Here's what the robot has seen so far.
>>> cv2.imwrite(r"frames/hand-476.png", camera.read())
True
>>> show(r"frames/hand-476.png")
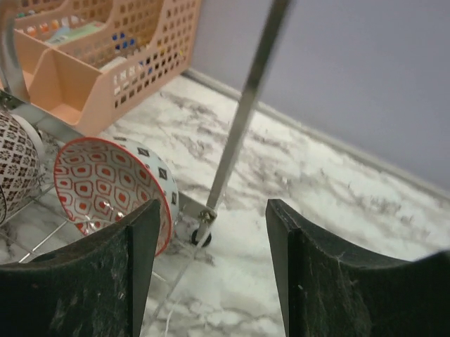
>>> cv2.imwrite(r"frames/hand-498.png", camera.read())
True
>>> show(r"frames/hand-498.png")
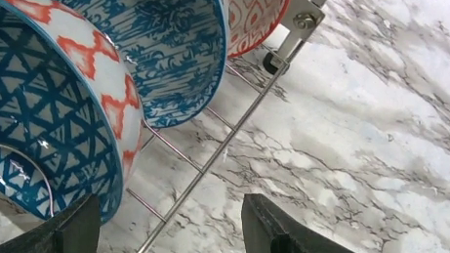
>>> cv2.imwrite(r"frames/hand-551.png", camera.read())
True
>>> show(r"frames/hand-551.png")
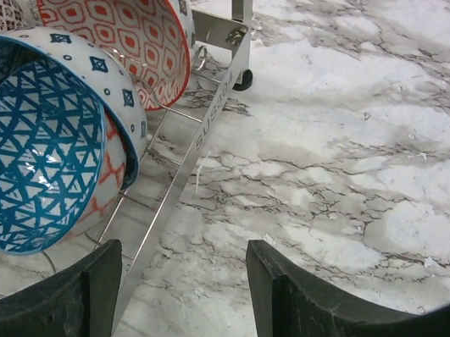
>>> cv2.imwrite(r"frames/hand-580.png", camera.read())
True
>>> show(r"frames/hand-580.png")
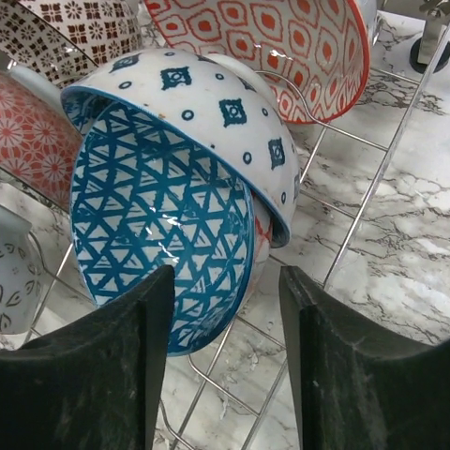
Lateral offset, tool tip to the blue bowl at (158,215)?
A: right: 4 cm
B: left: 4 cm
B: left: 4 cm
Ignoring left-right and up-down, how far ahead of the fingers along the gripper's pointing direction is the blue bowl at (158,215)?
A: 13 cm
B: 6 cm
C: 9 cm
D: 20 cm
B: 6 cm
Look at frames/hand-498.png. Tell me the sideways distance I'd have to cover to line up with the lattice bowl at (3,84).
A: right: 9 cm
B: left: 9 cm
B: left: 9 cm
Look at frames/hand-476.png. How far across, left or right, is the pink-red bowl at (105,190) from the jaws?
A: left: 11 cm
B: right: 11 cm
A: left: 11 cm
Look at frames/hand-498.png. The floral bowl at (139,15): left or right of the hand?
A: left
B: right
A: left
